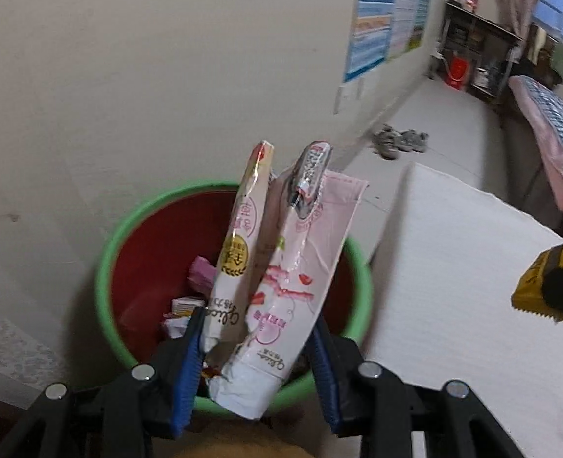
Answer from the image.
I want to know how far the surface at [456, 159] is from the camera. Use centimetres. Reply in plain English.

From where the picture was taken, the surface at [456, 159] is about 129.7 centimetres away.

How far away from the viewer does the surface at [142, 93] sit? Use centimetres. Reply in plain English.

The camera sees the surface at [142, 93] at a depth of 28.7 centimetres.

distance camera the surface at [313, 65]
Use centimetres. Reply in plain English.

The estimated depth of the surface at [313, 65] from the camera is 57.6 centimetres.

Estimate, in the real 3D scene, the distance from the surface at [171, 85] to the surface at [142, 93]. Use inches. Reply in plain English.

The segment joining the surface at [171, 85] and the surface at [142, 93] has a length of 1.7 inches.

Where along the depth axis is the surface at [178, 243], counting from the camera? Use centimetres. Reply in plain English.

From where the picture was taken, the surface at [178, 243] is about 35.0 centimetres away.

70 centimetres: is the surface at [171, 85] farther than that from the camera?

nope

